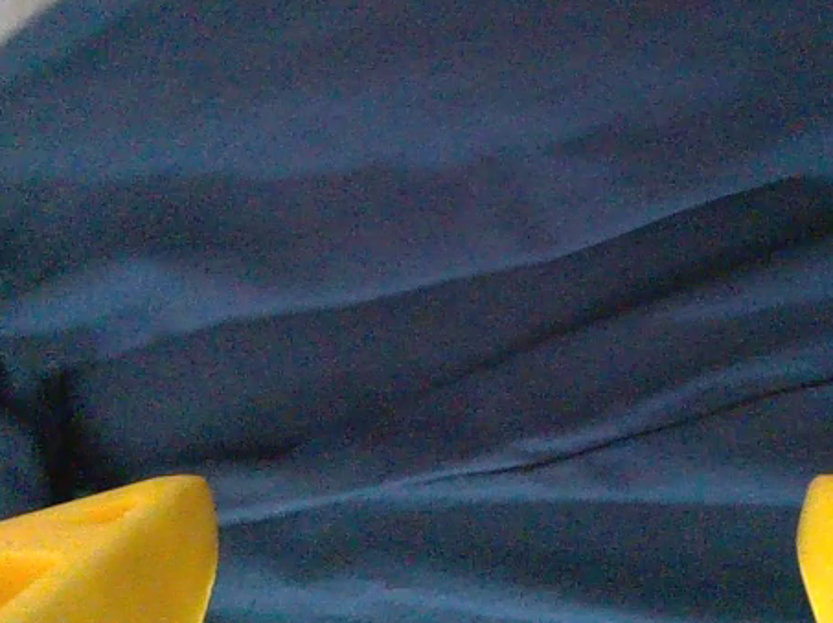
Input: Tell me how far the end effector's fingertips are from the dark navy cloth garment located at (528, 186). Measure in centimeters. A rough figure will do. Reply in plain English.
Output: I estimate 9 cm.
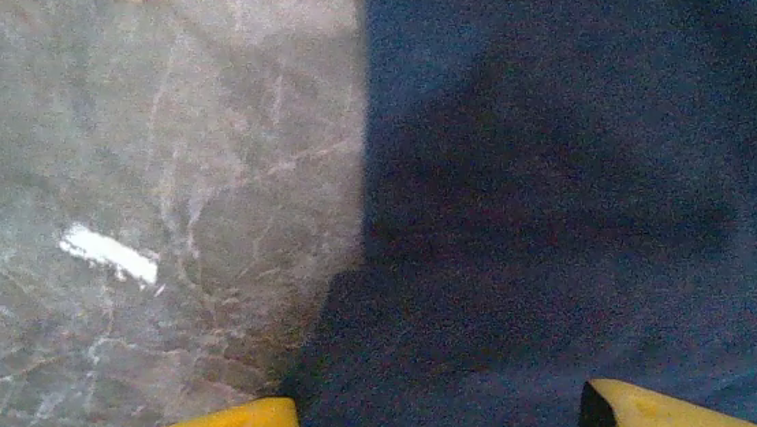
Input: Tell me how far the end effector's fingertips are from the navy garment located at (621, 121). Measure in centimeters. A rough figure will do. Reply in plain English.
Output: I estimate 7 cm.
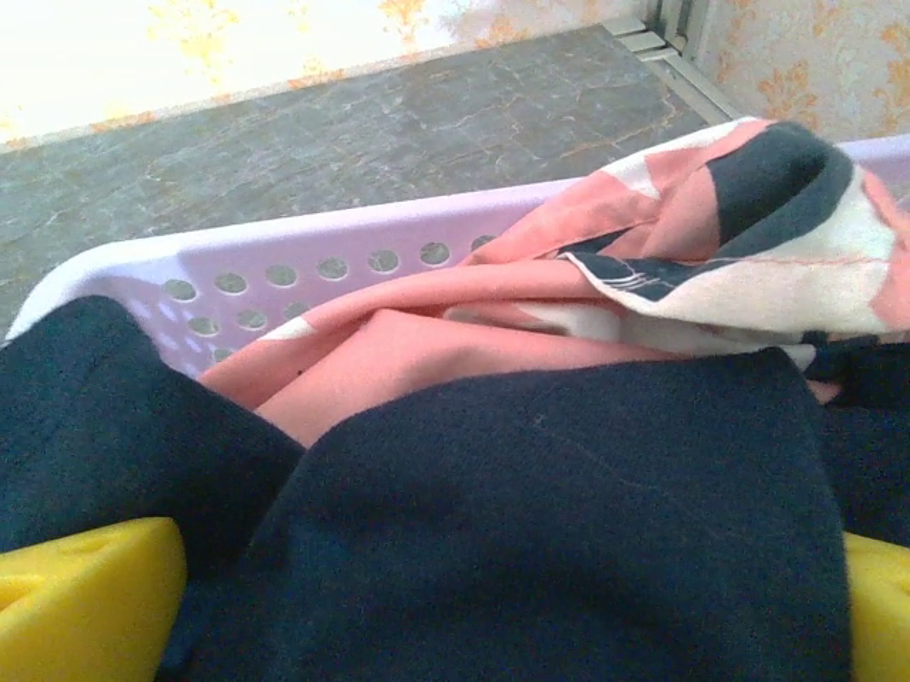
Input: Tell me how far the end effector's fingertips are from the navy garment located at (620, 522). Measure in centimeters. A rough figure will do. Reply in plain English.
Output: I estimate 3 cm.
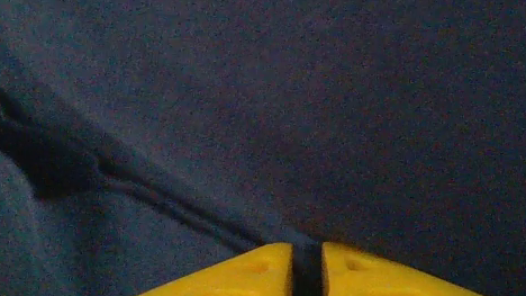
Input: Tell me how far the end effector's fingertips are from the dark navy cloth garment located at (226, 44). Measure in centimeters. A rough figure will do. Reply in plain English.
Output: I estimate 5 cm.
